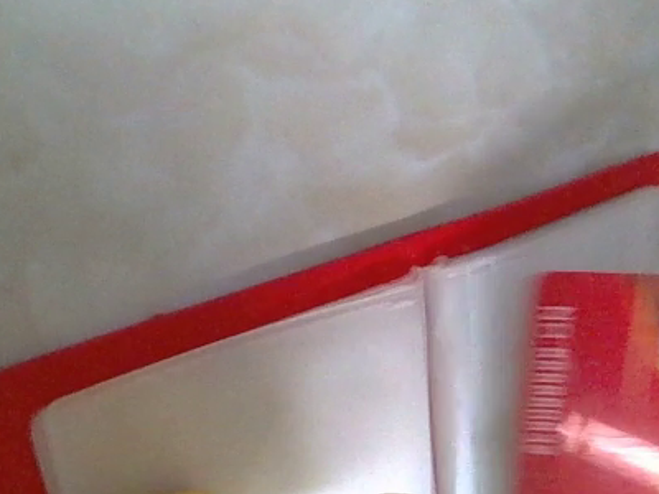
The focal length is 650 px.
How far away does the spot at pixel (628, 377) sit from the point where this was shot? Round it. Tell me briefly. Roughly 11 centimeters.
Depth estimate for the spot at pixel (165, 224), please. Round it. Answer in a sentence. The depth is 9 centimeters.
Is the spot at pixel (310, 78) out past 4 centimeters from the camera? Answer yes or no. yes
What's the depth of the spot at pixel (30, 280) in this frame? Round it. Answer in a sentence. It's about 8 centimeters away.
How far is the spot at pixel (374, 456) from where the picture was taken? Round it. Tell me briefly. About 11 centimeters.
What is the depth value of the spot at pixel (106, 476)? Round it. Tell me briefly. 8 centimeters from the camera.
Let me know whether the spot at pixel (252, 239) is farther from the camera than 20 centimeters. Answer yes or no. no
